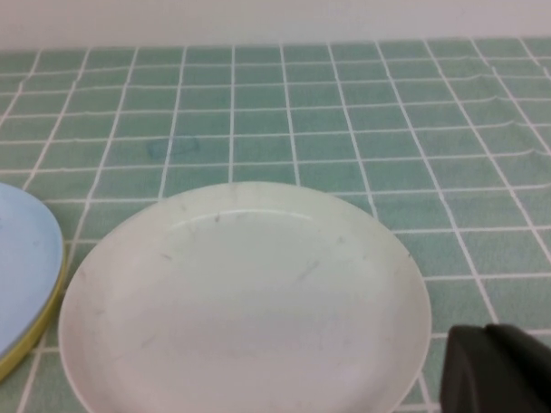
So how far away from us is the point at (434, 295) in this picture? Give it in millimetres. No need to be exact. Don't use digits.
Three hundred twenty-nine millimetres.
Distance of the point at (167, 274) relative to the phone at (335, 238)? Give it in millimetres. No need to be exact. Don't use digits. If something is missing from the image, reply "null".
null
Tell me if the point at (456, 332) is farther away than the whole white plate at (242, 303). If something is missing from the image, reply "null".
No.
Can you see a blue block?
No.
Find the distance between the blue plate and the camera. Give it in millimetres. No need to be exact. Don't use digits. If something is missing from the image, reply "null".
Three hundred twenty-nine millimetres.
